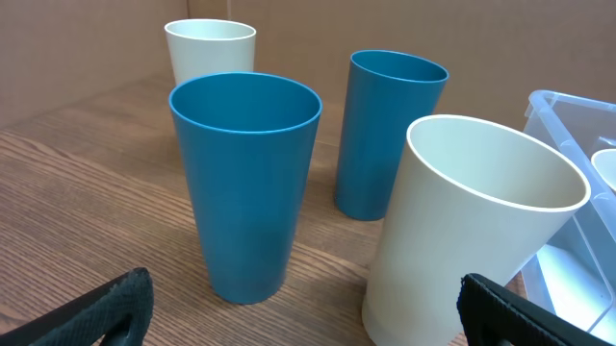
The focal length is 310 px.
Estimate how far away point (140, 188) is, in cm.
35.6
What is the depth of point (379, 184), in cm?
32.0
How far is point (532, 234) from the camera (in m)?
0.141
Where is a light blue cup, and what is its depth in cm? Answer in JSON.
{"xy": [246, 113], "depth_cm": 23.6}
